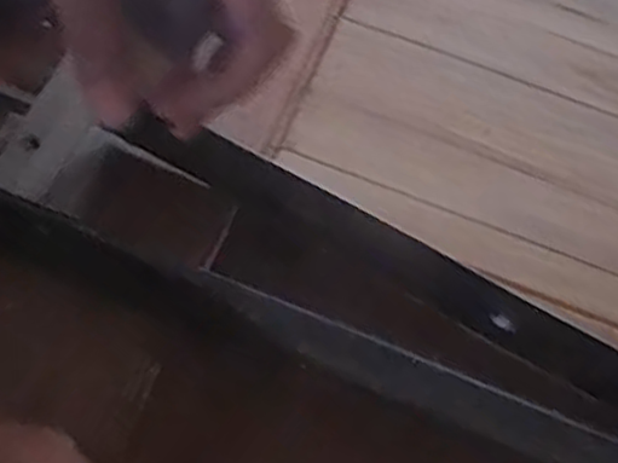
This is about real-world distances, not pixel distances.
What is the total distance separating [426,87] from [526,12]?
2.98 inches

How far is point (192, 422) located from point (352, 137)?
0.496 ft

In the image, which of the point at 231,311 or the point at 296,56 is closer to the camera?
the point at 231,311

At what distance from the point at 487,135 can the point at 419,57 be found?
5.6cm

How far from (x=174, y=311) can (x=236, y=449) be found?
0.060m

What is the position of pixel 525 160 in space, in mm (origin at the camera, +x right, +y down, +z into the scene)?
(103, -35, 408)

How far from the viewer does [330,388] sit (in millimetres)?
349

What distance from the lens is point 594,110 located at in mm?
424

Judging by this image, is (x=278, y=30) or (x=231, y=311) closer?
(x=278, y=30)

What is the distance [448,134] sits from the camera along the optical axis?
412 millimetres

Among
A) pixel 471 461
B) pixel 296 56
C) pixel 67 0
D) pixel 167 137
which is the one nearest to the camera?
pixel 67 0

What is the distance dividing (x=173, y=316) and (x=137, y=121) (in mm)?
90

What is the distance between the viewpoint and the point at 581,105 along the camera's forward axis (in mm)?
423

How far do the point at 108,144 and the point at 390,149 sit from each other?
13.2cm

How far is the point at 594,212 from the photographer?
40.0 centimetres

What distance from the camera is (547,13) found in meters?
0.447

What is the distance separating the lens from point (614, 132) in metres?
0.419

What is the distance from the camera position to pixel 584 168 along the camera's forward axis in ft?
1.342

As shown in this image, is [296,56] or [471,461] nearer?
[471,461]

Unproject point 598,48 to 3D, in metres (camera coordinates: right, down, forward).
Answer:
(0.151, -0.096, 0.439)

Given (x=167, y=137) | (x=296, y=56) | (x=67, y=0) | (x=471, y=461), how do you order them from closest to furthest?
(x=67, y=0) < (x=471, y=461) < (x=167, y=137) < (x=296, y=56)

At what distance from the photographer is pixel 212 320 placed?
1.165 feet

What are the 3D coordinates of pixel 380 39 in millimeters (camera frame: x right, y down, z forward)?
(37, -100, 433)
